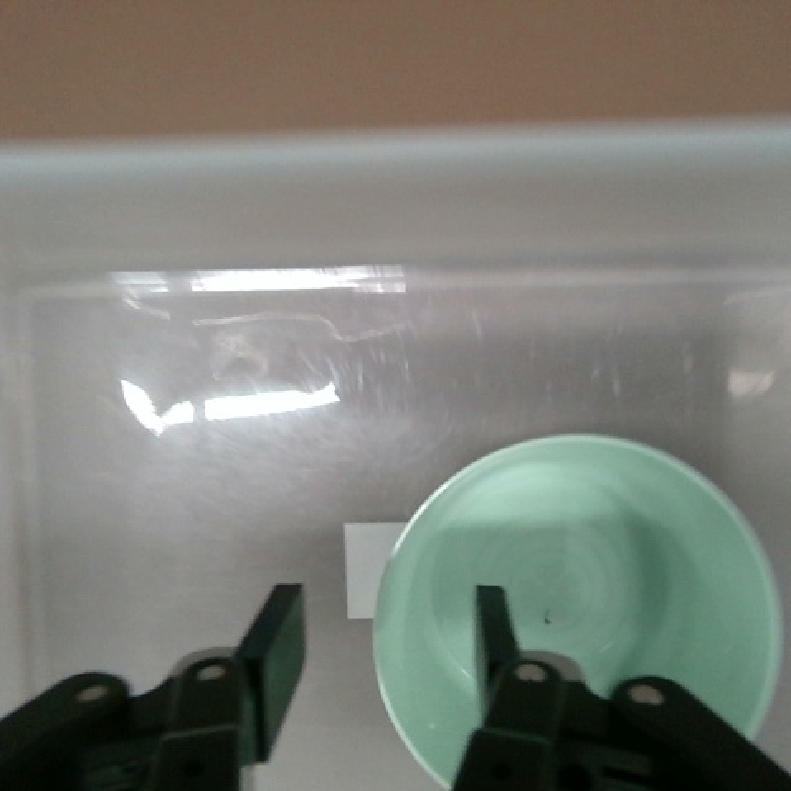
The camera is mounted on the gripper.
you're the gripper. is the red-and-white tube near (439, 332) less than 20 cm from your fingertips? I can't see the red-and-white tube here.
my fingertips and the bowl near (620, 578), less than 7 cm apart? Nope.
